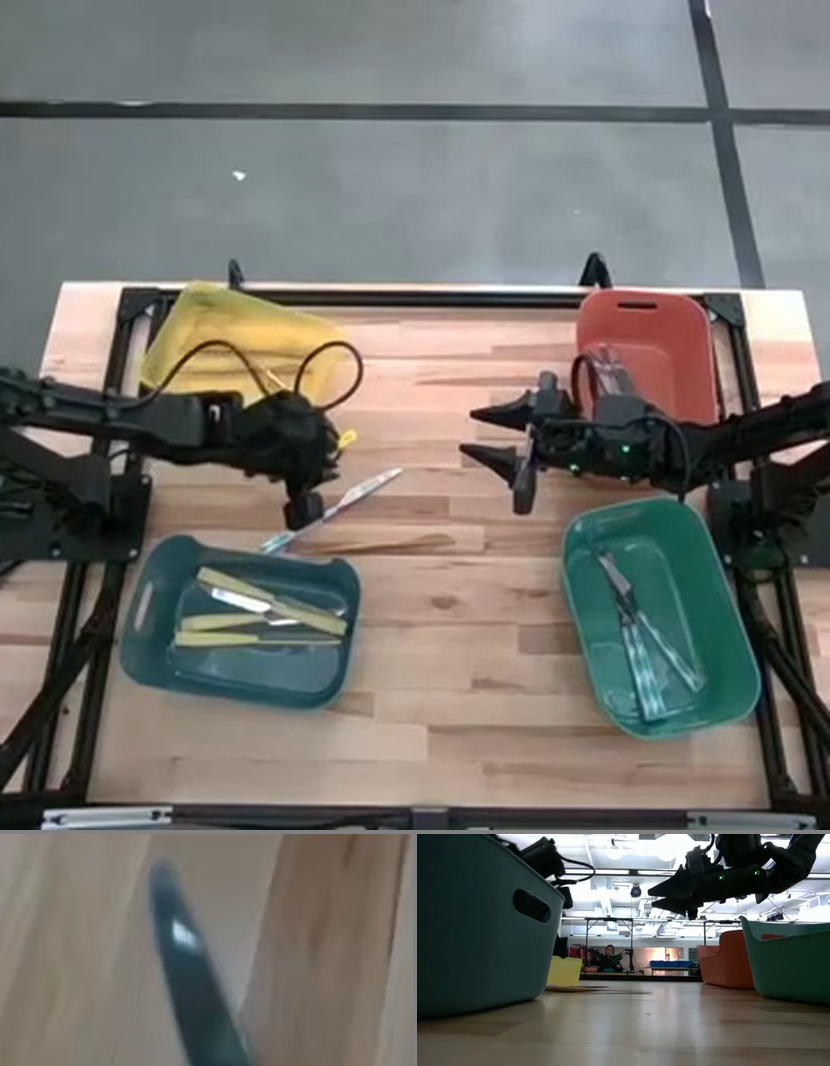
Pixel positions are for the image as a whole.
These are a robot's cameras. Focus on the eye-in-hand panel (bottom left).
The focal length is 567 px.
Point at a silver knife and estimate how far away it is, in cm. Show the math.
Pixel: (190, 1002)
Edge pixels: (171, 1004), (222, 986)
Span in the image = √((222 - 171)² + (1004 - 986)²) = 54 px
Actual span ≈ 1.8 cm
Depth = focal length · actual span / span in the image = 567 · 1.8 / 54 = 18.9 cm
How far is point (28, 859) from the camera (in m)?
0.19
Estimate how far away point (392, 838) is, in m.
0.20
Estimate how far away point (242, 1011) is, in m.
0.18
